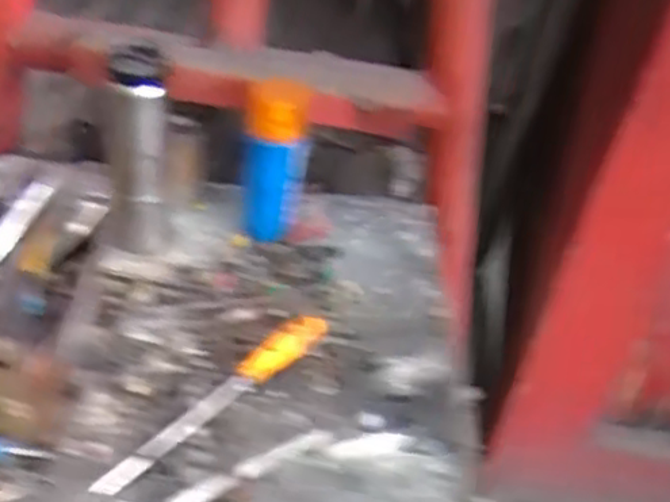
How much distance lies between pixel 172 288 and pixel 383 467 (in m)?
0.321

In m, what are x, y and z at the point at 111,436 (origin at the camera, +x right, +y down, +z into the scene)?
(-0.211, 0.175, 0.798)

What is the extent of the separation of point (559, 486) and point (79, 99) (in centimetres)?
120.7

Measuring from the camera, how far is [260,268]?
1020 millimetres

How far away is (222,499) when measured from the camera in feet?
2.466

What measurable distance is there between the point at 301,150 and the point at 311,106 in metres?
0.083

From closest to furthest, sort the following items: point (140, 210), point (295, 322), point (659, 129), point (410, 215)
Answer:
point (295, 322), point (140, 210), point (410, 215), point (659, 129)

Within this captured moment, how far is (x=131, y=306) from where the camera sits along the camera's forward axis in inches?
36.76

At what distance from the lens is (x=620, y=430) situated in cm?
167.8

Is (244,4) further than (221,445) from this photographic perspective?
Yes

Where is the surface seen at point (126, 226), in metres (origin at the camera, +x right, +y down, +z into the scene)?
(-0.251, -0.029, 1.019)

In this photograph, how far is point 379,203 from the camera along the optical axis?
1.152 metres

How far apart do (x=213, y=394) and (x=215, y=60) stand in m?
0.439

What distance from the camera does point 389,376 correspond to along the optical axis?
904mm

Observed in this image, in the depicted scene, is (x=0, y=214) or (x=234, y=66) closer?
(x=0, y=214)

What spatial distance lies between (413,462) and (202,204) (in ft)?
1.529

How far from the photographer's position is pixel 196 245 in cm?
104.7

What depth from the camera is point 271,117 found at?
0.956 metres

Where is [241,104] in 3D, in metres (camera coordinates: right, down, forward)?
(-0.110, -0.172, 0.996)

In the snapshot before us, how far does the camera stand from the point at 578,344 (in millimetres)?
1583

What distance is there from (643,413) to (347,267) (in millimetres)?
898

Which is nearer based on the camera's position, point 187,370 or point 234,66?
point 187,370

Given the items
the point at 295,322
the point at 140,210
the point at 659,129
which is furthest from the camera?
the point at 659,129
